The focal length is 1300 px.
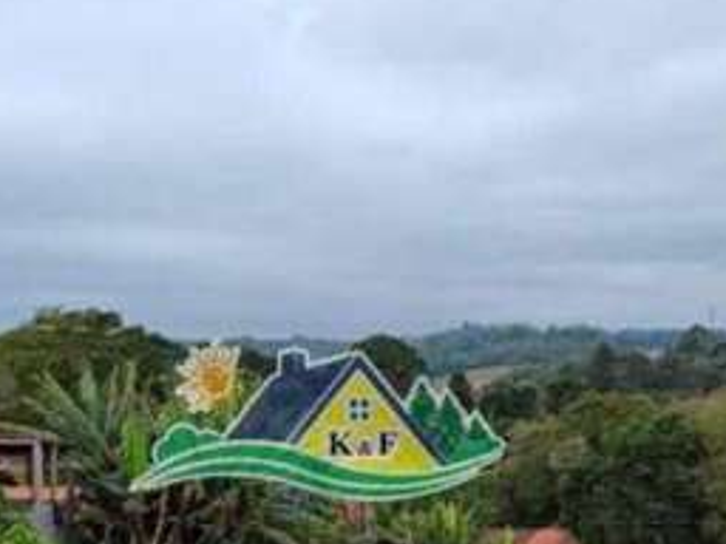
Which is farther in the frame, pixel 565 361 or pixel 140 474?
pixel 565 361

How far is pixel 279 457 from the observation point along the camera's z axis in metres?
9.59

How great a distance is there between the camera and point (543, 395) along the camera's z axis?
58.9 meters

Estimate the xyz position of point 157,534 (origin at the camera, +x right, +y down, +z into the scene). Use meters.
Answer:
(-1.81, 2.31, 11.18)

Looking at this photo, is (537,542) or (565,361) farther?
(565,361)

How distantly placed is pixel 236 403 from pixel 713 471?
30.5m

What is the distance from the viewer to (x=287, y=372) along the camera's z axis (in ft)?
31.4

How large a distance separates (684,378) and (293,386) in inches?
2600

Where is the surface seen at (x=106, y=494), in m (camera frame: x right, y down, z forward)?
(-2.29, 1.98, 11.31)

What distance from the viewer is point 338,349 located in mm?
9884

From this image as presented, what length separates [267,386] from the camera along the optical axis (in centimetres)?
958

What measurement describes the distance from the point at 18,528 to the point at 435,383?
352 centimetres

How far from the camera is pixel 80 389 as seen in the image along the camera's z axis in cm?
1190

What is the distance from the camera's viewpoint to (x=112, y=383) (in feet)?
39.3

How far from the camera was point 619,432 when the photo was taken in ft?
132

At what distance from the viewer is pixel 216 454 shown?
966 cm

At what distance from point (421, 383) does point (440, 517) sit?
24.4 feet

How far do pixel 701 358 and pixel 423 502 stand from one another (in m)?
66.0

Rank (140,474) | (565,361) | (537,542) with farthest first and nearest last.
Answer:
(565,361) > (537,542) > (140,474)

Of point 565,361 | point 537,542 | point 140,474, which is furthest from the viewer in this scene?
point 565,361

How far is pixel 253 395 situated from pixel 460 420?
60.7 inches

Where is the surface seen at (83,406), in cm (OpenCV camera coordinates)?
(-256, 123, 1169)
